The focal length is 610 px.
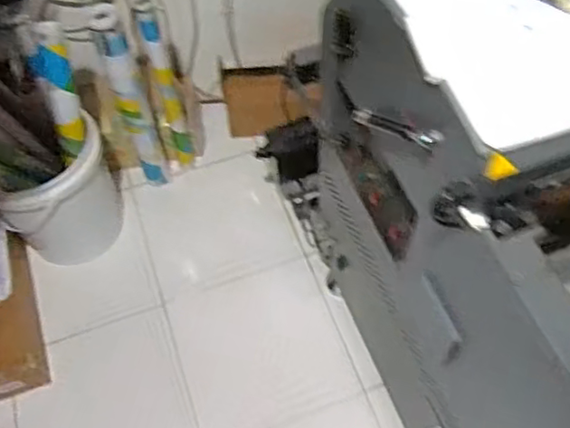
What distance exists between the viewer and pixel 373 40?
32.39 inches

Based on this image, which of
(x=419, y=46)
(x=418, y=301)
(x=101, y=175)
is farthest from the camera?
(x=101, y=175)

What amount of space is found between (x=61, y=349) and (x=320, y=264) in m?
0.689

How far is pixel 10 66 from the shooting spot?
4.974ft

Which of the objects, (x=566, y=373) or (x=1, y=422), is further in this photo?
(x=1, y=422)

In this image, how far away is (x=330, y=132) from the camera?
3.686ft

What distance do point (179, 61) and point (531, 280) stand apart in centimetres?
144.8

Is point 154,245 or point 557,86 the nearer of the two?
point 557,86

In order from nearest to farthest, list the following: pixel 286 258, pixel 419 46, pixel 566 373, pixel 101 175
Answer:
pixel 566 373
pixel 419 46
pixel 101 175
pixel 286 258

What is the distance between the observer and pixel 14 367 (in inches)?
56.66

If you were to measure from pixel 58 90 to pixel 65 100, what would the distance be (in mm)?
29

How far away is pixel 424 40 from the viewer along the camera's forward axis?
68.1 cm

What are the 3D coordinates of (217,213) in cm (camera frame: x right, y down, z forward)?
(-20.4, -0.3, 186.3)

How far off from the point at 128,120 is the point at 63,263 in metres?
0.401

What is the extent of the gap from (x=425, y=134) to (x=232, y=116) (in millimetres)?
1204

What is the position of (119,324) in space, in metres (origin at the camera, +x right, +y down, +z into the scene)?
(-0.428, 0.286, 1.602)

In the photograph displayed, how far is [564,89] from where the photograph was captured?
652 millimetres

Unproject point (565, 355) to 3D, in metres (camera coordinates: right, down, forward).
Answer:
(0.281, 0.141, 0.601)

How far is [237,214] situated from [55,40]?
2.291 feet

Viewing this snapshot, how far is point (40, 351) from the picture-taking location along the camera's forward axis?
1.507 metres

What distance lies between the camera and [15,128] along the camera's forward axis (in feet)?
5.121

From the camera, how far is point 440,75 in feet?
2.170
